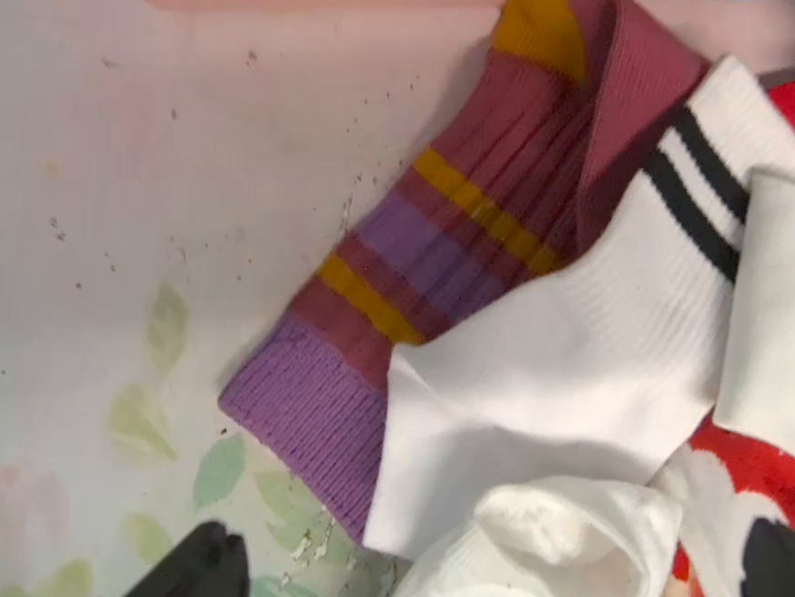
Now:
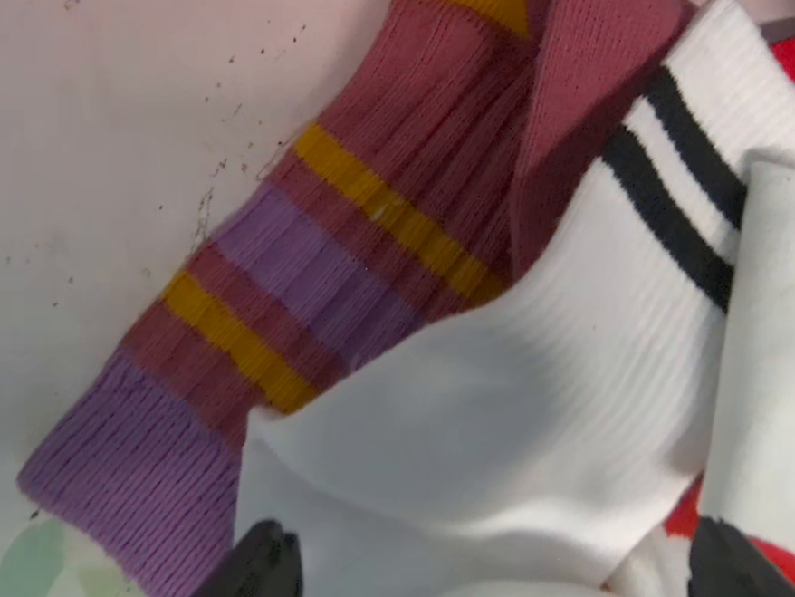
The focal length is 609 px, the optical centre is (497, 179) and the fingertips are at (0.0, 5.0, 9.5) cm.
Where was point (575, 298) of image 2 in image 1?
[622, 272]
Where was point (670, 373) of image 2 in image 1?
[693, 325]
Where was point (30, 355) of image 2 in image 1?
[221, 314]
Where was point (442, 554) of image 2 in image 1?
[528, 453]
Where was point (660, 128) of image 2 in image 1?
[684, 150]
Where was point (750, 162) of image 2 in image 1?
[751, 175]
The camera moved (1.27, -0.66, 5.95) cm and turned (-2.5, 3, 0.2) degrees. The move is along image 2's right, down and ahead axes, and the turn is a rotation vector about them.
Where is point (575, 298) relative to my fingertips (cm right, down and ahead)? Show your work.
In image 1: (622, 272)
Lens distortion: small
Corrected for the turn = (622, 272) rotated by (2.5, -3, -0.2) degrees = (589, 244)
Disparity in y = 244 - 298 = -54 px
Pixels from centre = 244 - 179 = 65 px
Depth = (focal length · move down - pixels from centre · move ahead) / disparity = (609 · (-0.66) - 65 · 5.95) / (-54) = (-401.94 - 386.75) / (-54) = -788.69 / (-54) = 14.6 cm
Right of the camera ≈ 1.9 cm
Down from the camera ≈ 2.7 cm
Offset = (right, down, depth) - fingertips = (1.9, 2.7, 14.6) - (0.0, 5.0, 9.5) = (1.9, -2.3, 5.1) cm
Between the fingers? no
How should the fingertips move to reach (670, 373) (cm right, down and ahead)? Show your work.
In image 1: (693, 325)
Lens distortion: small
Corrected for the turn = (693, 325) rotated by (2.5, -3, -0.2) degrees = (657, 295)
Disparity in y = 295 - 373 = -78 px
Pixels from centre = 295 - 179 = 116 px
Depth = (focal length · move down - pixels from centre · move ahead) / disparity = (609 · (-0.66) - 116 · 5.95) / (-78) = (-401.94 - 690.2) / (-78) = -1092.14 / (-78) = 14.0 cm
Right of the camera ≈ 4.0 cm
Down from the camera ≈ 4.2 cm
Offset = (right, down, depth) - fingertips = (4.0, 4.2, 14.0) - (0.0, 5.0, 9.5) = (4.0, -0.8, 4.5) cm
Between the fingers? no
